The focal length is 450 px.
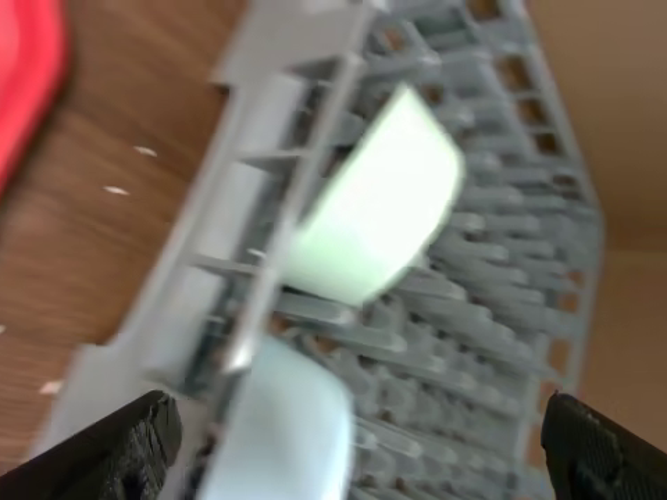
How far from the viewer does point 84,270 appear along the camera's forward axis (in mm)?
220

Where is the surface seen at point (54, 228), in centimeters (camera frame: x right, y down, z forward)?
(-12.6, -1.0, 21.0)

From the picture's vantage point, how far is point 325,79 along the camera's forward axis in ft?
0.691

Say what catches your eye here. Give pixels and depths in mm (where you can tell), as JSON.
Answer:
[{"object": "mint bowl", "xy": [384, 196], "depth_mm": 179}, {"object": "pale blue bowl", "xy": [286, 418]}]

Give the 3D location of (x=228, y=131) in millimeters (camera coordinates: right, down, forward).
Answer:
(-52, -59, 227)

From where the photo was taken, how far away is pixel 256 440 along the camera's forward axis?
0.161 meters

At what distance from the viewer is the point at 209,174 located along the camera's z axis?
22.0 cm

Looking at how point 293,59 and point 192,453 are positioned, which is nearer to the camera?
point 192,453

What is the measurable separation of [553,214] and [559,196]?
28 mm

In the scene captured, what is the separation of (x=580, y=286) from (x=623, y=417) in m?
0.208

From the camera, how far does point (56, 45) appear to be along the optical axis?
19.3cm

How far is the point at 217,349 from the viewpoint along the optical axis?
0.607 feet

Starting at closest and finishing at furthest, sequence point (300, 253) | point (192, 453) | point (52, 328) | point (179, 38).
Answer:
point (192, 453)
point (300, 253)
point (52, 328)
point (179, 38)

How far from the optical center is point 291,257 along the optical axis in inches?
7.11

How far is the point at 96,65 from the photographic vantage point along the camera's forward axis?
218 millimetres

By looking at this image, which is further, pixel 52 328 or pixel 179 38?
pixel 179 38

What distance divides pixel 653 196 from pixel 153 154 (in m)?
0.573
